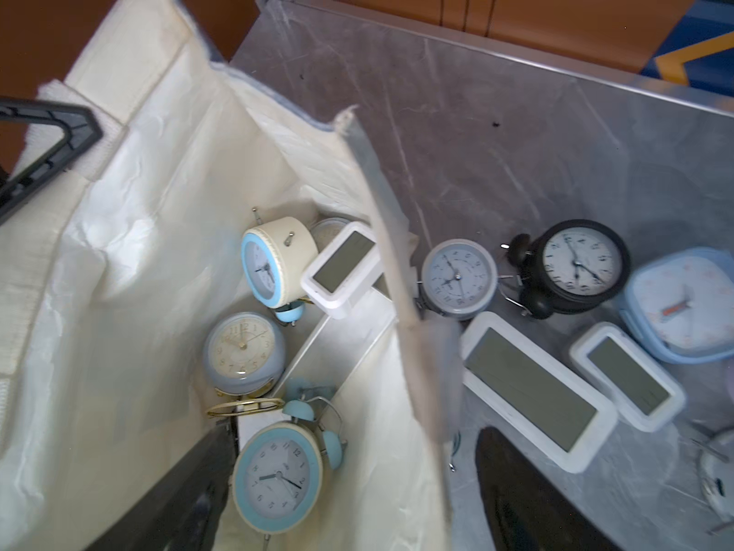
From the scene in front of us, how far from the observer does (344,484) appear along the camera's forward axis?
0.943 feet

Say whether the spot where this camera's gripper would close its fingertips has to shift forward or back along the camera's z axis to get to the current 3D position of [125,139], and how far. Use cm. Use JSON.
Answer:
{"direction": "forward", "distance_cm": 8.1}

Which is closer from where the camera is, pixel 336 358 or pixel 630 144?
pixel 336 358

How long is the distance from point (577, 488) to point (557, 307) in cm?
16.4

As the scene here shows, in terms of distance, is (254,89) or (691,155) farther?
(691,155)

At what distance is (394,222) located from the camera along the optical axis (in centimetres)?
12.1

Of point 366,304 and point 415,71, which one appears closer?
point 366,304

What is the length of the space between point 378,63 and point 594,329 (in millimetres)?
438

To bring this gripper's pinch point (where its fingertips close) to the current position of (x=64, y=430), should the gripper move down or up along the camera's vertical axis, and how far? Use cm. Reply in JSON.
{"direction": "down", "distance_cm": 4.4}

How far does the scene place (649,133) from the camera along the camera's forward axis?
37.7cm

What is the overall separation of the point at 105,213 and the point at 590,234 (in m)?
0.418

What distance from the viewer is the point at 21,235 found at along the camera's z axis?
16.9 centimetres

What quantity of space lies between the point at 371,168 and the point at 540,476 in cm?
10.0

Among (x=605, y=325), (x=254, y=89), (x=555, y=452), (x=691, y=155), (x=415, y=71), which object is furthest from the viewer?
(x=415, y=71)

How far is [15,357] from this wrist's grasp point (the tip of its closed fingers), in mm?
207

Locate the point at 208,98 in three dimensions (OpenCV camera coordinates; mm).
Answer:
(-106, -110, 199)

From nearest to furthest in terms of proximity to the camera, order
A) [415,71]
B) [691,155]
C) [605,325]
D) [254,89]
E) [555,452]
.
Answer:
[254,89]
[555,452]
[605,325]
[691,155]
[415,71]

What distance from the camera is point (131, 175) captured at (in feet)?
0.615

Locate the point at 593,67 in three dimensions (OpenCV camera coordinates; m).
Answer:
(0.293, -0.252, 0.409)

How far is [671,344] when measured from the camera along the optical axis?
0.301 meters

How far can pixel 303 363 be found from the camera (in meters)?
0.337

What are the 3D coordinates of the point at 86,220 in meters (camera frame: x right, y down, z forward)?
(-0.177, -0.033, 0.186)

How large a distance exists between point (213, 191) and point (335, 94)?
12.14 inches

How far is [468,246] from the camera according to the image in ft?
1.090

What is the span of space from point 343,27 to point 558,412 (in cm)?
57.7

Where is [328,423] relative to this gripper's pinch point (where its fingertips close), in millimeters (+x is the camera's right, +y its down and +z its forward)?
(-40, 102, 244)

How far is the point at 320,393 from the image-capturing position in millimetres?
344
